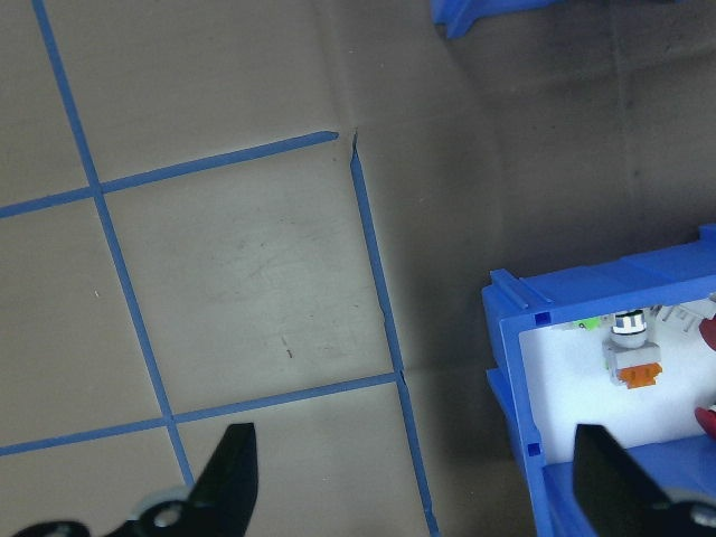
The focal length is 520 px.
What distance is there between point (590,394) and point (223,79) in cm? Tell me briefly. Somewhere around 44 centimetres.
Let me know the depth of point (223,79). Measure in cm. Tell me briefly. 46 centimetres.
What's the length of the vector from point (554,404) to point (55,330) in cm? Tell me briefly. 49 centimetres or so.
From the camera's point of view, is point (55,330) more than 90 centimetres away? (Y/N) N
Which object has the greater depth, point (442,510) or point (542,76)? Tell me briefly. Point (442,510), it's more distant.
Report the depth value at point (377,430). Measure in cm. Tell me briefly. 52 centimetres.
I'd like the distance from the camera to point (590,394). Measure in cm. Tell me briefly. About 48 centimetres.
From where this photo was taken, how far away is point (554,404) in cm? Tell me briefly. Looks like 48 centimetres.
